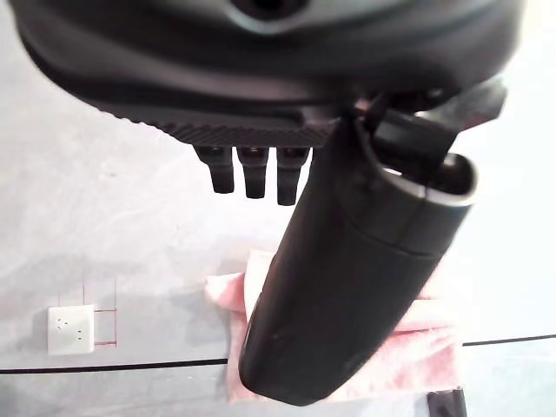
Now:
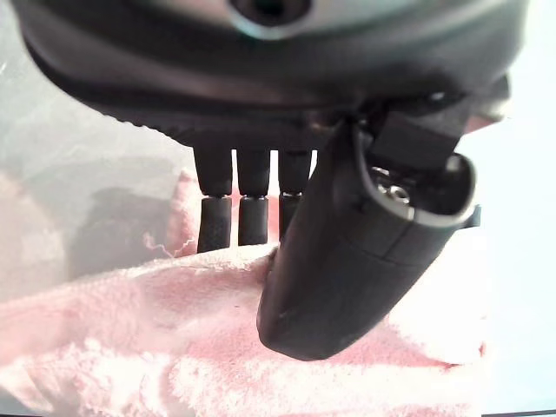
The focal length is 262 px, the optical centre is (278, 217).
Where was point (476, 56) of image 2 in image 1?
on the gripper
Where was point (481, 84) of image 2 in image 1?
on the gripper
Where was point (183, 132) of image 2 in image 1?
on the gripper
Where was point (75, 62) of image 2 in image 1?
on the gripper
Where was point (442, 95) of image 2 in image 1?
on the gripper
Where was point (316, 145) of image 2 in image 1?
on the gripper
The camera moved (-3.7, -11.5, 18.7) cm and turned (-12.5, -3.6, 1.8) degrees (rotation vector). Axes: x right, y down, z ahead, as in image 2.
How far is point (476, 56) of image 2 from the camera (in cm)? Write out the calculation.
Match in image 1: it moves with the camera, so can't triangulate
Depth by eye ≈ 5.0 cm
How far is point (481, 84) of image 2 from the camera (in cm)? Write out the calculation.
Match in image 1: it moves with the camera, so can't triangulate
Depth by eye ≈ 5.6 cm
